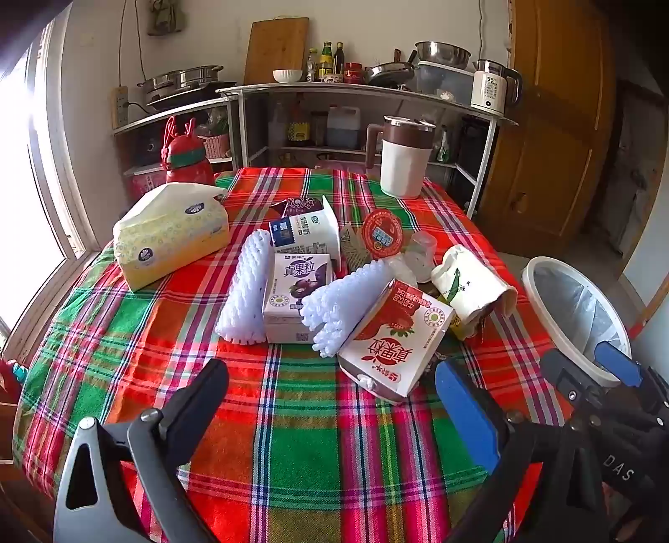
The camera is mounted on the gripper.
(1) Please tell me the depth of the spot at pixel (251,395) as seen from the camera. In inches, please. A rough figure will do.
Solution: 6 inches
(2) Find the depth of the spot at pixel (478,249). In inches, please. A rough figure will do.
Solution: 12 inches
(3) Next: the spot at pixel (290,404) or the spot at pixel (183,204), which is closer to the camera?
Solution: the spot at pixel (290,404)
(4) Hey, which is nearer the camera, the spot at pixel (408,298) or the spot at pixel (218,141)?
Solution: the spot at pixel (408,298)
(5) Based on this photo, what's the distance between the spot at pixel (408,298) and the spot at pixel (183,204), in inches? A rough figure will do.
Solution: 10 inches
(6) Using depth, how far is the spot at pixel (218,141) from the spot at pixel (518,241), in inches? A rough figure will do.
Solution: 62 inches
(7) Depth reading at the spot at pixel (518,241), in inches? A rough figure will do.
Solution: 46 inches
